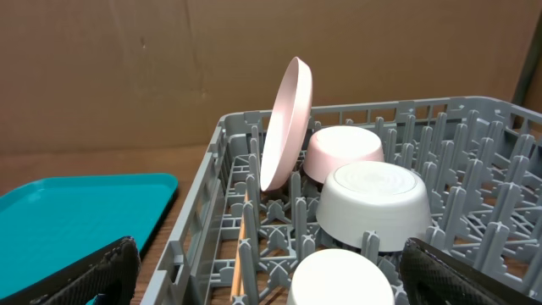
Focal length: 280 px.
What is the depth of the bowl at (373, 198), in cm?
26.0
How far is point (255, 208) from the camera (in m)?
0.33
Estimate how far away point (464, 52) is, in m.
0.54
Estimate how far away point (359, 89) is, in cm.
57.8
